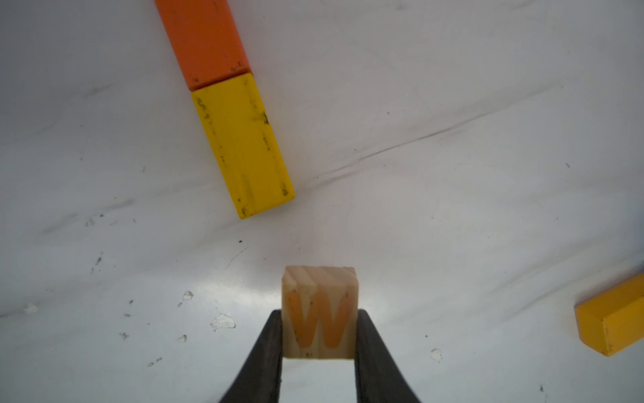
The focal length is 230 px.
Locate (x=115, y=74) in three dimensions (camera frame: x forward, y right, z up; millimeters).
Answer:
(107, -97, 54)

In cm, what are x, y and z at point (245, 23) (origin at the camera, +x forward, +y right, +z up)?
(11.2, -3.7, 8.1)

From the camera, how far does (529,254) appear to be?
15.0 cm

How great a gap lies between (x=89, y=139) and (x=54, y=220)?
4.1 cm

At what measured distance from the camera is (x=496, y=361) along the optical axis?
0.510ft

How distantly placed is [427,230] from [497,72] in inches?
3.82

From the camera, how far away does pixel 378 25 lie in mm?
121

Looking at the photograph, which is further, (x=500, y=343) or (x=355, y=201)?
(x=500, y=343)

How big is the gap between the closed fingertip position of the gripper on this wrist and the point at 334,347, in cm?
1.7

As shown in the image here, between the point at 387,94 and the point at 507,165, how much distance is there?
8.8 cm

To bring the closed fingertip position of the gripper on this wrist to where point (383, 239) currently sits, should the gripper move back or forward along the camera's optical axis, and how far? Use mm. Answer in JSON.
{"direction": "forward", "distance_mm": 39}

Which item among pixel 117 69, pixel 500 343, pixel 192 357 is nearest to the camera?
pixel 117 69

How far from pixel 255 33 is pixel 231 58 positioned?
26 millimetres

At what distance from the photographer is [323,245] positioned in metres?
0.130

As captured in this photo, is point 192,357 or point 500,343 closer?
point 192,357

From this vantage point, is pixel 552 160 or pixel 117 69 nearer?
pixel 117 69

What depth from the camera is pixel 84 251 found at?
114 millimetres

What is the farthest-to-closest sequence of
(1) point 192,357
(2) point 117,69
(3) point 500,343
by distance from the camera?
(3) point 500,343, (1) point 192,357, (2) point 117,69

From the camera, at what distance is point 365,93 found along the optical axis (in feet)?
0.407

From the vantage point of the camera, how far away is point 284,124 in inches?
4.72

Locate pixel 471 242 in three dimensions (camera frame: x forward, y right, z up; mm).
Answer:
(143, 97, -28)

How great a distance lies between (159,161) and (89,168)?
0.106 ft

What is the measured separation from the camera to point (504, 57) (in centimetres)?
13.3

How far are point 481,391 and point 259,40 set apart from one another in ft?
0.819

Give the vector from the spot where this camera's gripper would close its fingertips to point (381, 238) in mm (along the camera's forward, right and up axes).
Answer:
(39, 37, 27)

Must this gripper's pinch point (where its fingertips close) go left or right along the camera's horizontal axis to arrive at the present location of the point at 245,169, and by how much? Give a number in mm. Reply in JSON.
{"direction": "left", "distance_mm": 35}

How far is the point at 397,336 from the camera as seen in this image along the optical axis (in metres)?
0.143
